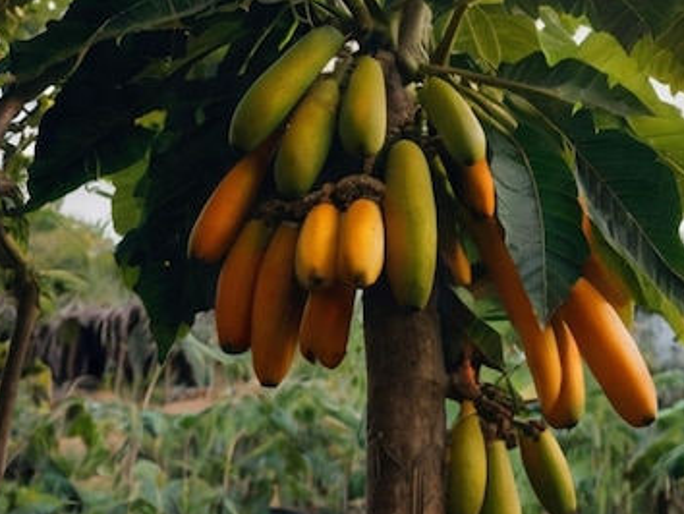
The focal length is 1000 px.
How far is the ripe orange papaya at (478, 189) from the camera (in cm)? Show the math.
Endpoints: (477, 160), (489, 219)
Real size ≈ 7.8 cm
Size in the image = √((489 − 477)² + (219 − 160)²) = 60 px
Distance from the camera = focal length × real size ÷ size in the image = 1000 × 7.8 ÷ 60 = 130.0 cm
